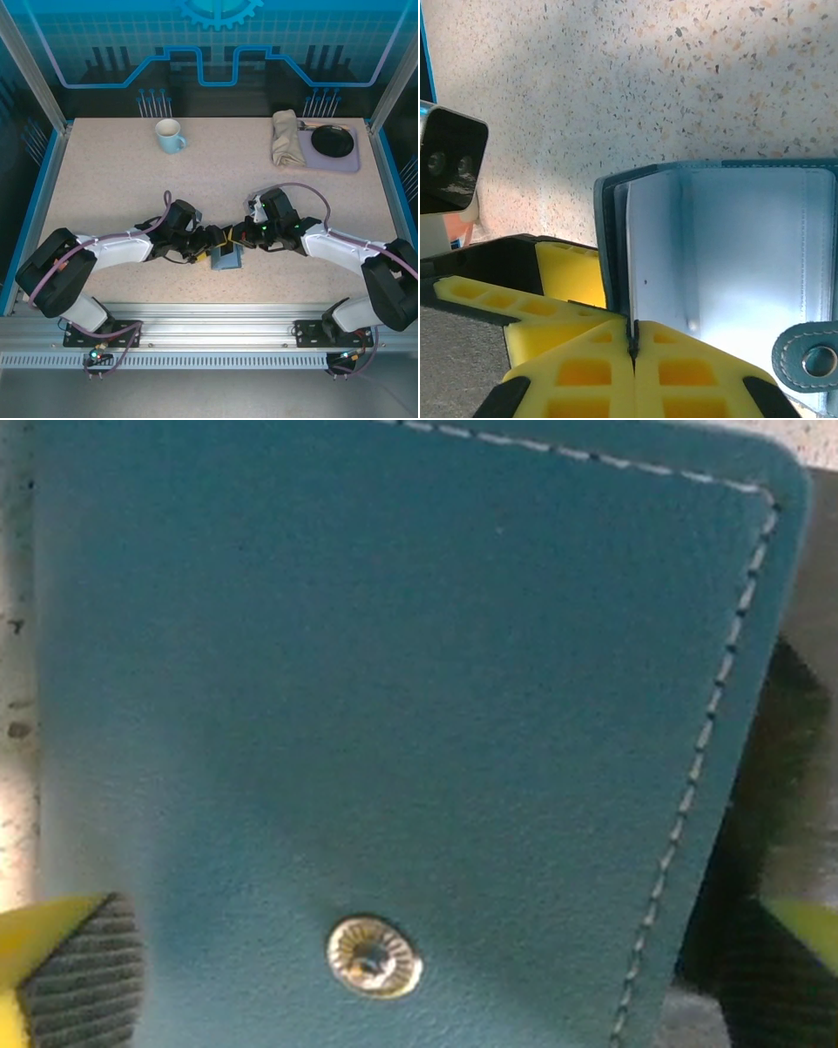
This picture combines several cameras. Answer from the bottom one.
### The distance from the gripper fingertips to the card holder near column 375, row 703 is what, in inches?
It measures 1.2 in.

